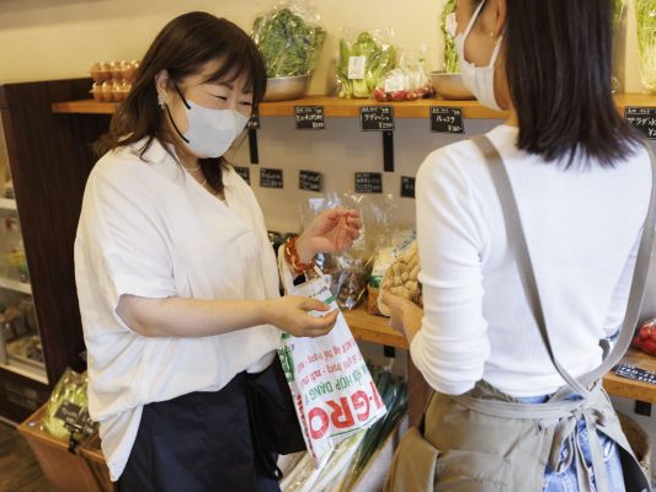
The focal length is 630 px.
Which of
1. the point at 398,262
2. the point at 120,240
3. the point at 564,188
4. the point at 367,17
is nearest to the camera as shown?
the point at 564,188

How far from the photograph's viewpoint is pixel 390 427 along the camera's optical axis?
87.7 inches

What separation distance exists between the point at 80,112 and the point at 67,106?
0.07 meters

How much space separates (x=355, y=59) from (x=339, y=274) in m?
0.74

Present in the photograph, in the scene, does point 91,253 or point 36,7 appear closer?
point 91,253

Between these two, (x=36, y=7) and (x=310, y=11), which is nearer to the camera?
(x=310, y=11)

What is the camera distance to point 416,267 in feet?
4.75

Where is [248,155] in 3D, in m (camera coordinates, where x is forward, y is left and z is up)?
(2.63, 0.33, 0.38)

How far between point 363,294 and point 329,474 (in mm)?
614

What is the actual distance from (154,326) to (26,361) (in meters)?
2.15

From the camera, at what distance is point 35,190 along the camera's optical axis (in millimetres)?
2632

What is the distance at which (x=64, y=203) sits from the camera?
276 centimetres

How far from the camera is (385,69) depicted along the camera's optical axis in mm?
2023

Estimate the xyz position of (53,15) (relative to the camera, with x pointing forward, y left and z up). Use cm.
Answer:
(300, 130, 109)

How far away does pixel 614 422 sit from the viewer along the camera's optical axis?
1183 millimetres

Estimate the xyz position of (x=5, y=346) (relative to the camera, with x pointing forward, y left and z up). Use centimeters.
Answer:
(314, 159, -50)

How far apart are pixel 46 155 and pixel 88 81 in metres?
0.40

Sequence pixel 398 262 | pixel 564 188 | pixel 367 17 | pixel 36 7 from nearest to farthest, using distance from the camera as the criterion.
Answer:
pixel 564 188 < pixel 398 262 < pixel 367 17 < pixel 36 7

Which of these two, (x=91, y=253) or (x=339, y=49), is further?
(x=339, y=49)

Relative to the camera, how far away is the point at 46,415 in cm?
255

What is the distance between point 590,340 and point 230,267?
2.52 feet

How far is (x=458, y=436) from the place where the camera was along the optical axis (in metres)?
1.07

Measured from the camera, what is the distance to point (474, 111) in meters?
1.67
